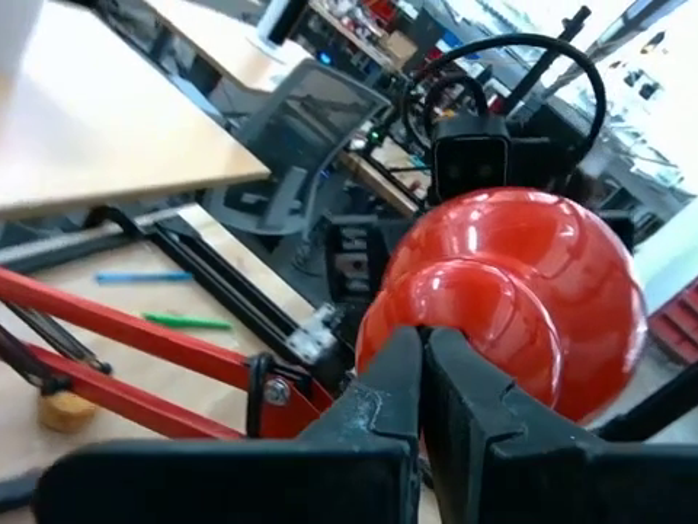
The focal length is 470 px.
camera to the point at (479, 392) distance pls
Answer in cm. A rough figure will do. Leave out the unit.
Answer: 7
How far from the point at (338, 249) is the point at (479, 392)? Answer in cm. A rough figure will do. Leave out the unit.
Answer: 21
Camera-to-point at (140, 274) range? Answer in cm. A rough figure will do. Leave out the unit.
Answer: 72
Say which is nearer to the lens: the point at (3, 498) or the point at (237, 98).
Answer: point at (3, 498)
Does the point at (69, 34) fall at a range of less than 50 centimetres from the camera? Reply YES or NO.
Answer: NO
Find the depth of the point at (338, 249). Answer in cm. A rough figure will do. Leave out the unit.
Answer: 27
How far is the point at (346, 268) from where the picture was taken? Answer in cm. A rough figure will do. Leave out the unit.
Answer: 27
